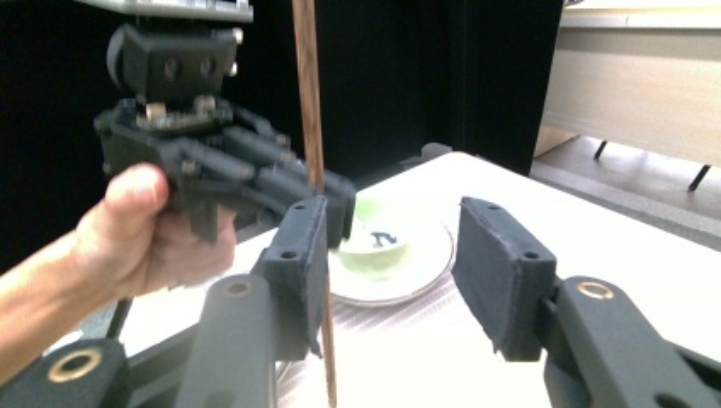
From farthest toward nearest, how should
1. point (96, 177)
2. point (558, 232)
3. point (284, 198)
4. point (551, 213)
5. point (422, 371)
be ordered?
1. point (96, 177)
2. point (551, 213)
3. point (558, 232)
4. point (422, 371)
5. point (284, 198)

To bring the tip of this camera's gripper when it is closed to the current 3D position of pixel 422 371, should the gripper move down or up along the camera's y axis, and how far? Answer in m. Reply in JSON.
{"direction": "down", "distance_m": 0.148}

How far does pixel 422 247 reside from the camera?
46.6 centimetres

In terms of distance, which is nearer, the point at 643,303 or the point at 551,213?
the point at 643,303

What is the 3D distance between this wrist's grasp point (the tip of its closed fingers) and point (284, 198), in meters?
0.052

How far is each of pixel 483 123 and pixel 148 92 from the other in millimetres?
1628

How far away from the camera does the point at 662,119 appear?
1326 millimetres

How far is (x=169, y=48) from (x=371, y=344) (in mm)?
311

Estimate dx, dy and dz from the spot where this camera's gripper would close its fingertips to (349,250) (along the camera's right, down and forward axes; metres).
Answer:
(-0.019, 0.044, 0.274)

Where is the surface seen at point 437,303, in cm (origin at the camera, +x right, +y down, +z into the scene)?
(8.5, 10.9, 40.0)

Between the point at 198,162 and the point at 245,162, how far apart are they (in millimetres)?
35

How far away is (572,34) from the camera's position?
1.475 meters

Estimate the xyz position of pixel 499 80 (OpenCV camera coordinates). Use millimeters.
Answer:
(556, -486, 1468)

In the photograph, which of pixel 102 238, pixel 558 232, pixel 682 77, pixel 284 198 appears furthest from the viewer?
pixel 682 77

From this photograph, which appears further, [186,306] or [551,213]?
[551,213]

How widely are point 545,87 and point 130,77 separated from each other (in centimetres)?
142.6

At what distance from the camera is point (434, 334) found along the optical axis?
36.9cm

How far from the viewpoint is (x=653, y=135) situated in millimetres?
1371

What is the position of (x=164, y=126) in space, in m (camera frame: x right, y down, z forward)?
(-0.091, -0.035, 0.171)

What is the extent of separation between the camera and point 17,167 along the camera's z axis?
100.7 centimetres

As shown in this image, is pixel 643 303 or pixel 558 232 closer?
pixel 643 303

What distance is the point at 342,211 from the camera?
0.143 meters

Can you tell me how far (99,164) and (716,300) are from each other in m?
1.375

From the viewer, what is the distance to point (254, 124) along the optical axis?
0.667 ft

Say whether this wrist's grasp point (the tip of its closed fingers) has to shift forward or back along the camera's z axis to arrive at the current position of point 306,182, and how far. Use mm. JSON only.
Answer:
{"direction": "forward", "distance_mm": 37}

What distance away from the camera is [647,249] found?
1.383 feet

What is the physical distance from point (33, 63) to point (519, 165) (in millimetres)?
1646
